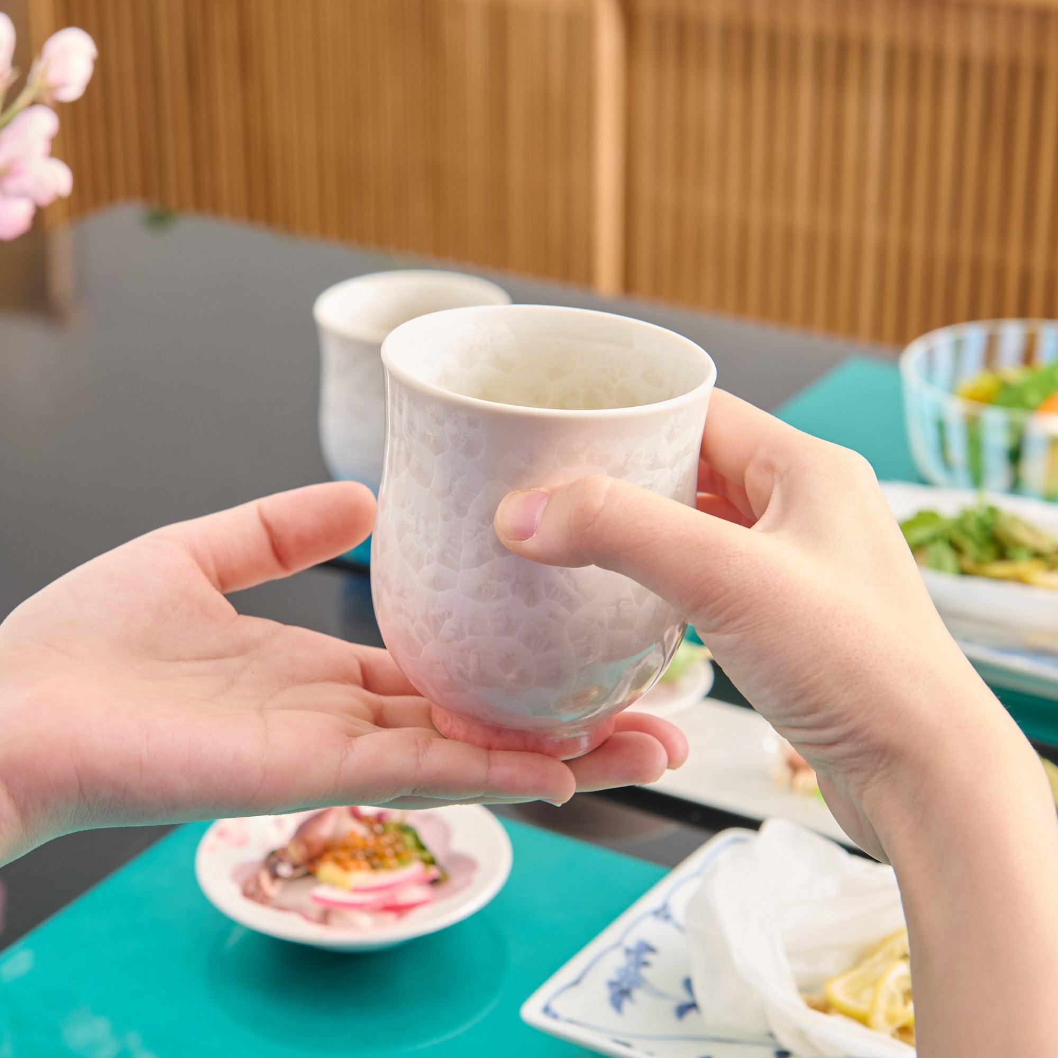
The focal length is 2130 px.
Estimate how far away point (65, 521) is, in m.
0.854
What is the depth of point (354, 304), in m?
0.846
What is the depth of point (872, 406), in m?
1.021
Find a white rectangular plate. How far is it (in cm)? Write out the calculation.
Pixel: (739, 768)
Edges: (669, 717), (847, 844)
Apparent size = √((847 − 669)² + (844 − 717)²) = 219 px
Actual size ≈ 7.2 cm
Distance = focal length × actual size / apparent size = 2130 × 7.2 / 219 = 70.0 cm
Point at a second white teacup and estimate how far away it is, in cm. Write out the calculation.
Pixel: (361, 355)
Edges: (327, 467), (418, 268)
Apparent size = √((418 − 327)² + (467 − 268)²) = 219 px
Actual size ≈ 8.4 cm
Distance = focal length × actual size / apparent size = 2130 × 8.4 / 219 = 81.7 cm
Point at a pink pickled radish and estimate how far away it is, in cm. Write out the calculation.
Pixel: (372, 898)
Edges: (311, 898), (432, 897)
Apparent size = √((432 − 311)² + (898 − 897)²) = 121 px
Actual size ≈ 3.6 cm
Distance = focal length × actual size / apparent size = 2130 × 3.6 / 121 = 63.4 cm
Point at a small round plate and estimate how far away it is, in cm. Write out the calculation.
Pixel: (298, 930)
Edges: (199, 881), (510, 870)
Apparent size = √((510 − 199)² + (881 − 870)²) = 311 px
Actual size ≈ 9.3 cm
Distance = focal length × actual size / apparent size = 2130 × 9.3 / 311 = 63.7 cm
